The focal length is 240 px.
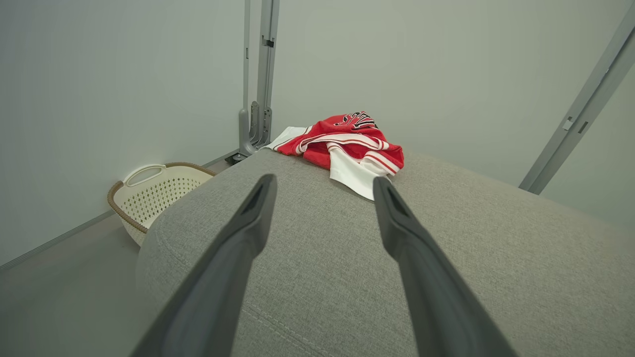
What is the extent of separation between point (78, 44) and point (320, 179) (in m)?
0.529

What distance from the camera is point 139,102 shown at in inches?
22.42

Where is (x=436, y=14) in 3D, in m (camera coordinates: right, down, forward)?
(0.306, -0.394, 0.587)

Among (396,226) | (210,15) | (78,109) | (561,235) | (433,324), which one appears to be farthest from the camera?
(210,15)

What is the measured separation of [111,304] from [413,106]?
0.881 meters

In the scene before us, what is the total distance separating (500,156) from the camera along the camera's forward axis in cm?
70.7

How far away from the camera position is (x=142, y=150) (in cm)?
62.7

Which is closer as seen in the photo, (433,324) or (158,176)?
(433,324)

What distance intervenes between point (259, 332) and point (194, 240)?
0.125 meters

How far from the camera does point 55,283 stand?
0.465 meters

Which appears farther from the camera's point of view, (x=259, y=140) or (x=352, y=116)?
(x=259, y=140)

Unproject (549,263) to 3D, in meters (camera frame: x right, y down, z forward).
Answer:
(0.306, 0.122, 0.295)

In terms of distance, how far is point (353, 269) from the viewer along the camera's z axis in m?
0.254

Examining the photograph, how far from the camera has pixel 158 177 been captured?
0.679 m

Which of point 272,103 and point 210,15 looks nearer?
point 210,15

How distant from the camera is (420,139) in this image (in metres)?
0.752

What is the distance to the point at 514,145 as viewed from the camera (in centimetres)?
67.9

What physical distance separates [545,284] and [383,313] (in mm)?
211

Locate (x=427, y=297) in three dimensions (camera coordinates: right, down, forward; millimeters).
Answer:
(31, 35, 64)

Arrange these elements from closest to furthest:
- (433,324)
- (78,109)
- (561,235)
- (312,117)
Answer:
1. (433,324)
2. (561,235)
3. (78,109)
4. (312,117)

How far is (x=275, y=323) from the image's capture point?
0.207 m

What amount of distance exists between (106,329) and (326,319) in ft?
1.603

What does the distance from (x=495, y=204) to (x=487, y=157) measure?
1.338 ft
